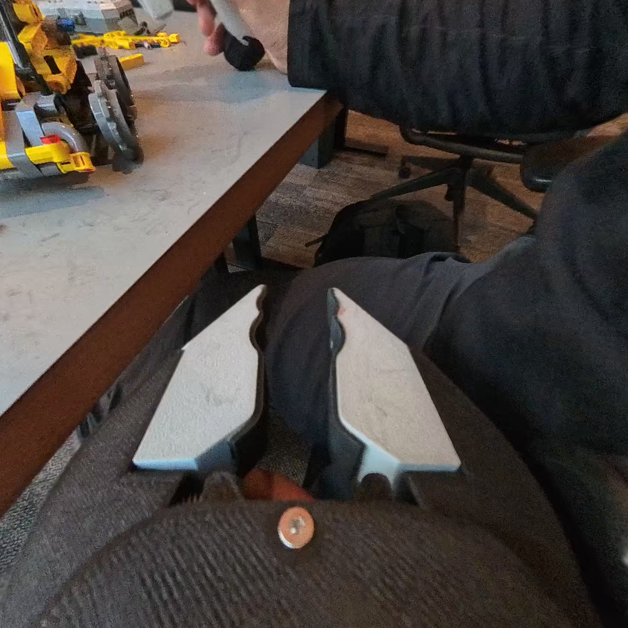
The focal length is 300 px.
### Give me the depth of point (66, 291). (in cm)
12.3 cm.

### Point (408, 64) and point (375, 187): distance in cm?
126.4 cm.

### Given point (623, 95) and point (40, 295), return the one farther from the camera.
Point (623, 95).

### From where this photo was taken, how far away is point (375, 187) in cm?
143.6 cm.

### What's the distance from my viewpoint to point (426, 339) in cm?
20.5 cm.

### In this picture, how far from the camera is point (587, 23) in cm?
21.6 cm.

